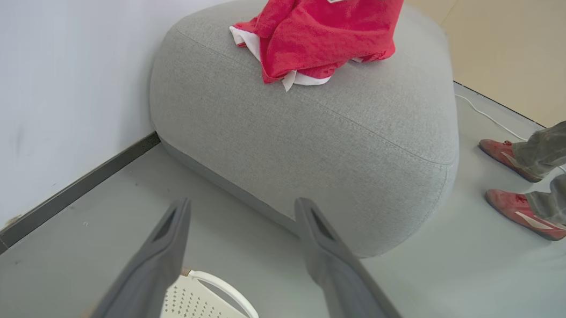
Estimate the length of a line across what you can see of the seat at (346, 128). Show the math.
Physical span ≈ 55.6 cm
Edge pixels: (149, 111), (458, 139)
Span in the image = √((458 - 149)² + (139 - 111)²) = 310 px
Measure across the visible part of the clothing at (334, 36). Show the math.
Physical span ≈ 23.9 cm
Edge pixels: (232, 36), (393, 36)
Span in the image = 393 - 232 = 161 px
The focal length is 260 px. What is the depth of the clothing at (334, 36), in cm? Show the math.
Distance = focal length × physical span / span in the image = 260 × 23.9 / 161 = 38.6 cm
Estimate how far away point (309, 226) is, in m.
0.090
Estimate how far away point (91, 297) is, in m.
0.441
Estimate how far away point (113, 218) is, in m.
0.546
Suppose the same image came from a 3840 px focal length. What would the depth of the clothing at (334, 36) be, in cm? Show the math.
Distance = focal length × physical span / span in the image = 3840 × 23.9 / 161 = 570.0 cm
